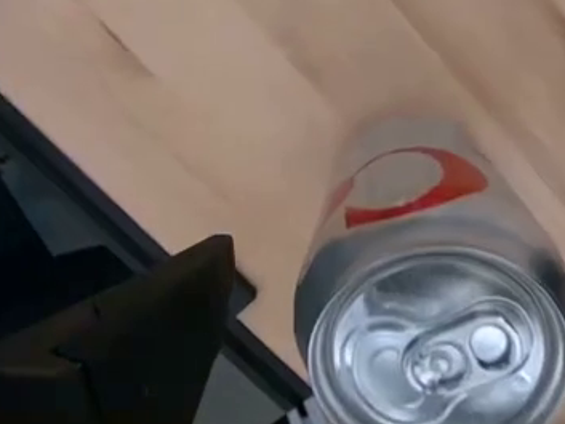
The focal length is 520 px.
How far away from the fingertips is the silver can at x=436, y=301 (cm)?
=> 1.6
